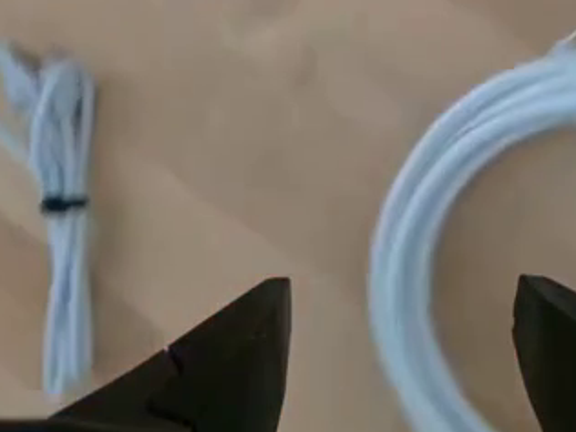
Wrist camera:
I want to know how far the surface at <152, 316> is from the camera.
Roughly 8.4 in.
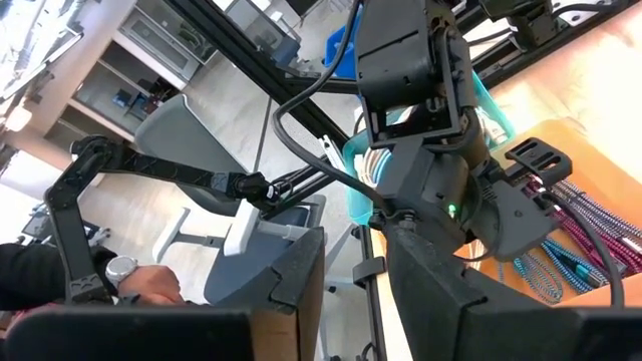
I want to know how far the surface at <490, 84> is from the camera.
Roughly 20.7 in.
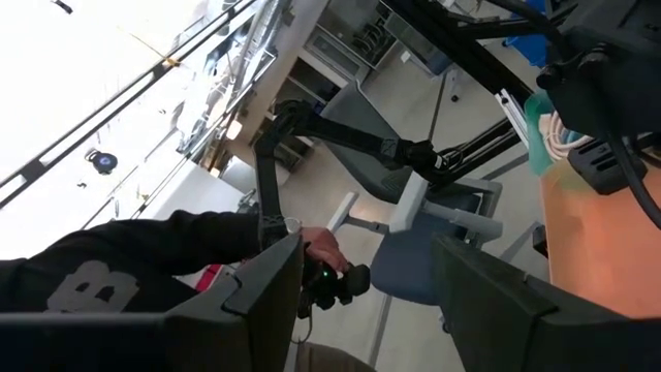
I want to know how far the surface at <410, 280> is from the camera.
Roughly 46.1 in.
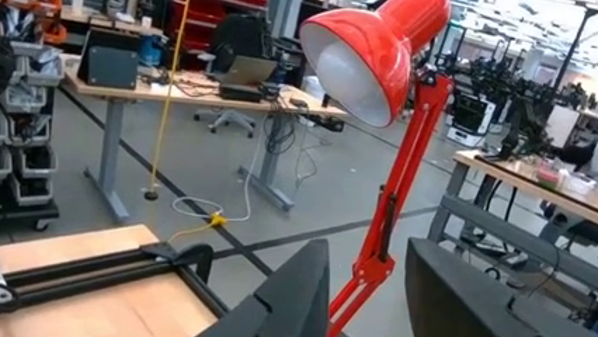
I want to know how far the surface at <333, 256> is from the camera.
Roughly 120.4 in.
